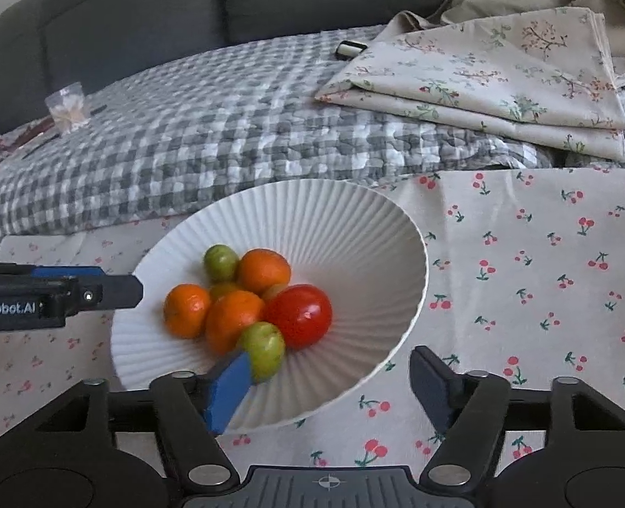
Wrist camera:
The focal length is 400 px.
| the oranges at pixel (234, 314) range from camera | 23 cm |
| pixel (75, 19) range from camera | 83 cm |
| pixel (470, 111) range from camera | 34 cm |
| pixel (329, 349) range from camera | 23 cm |
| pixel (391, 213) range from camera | 27 cm |
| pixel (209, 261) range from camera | 28 cm |
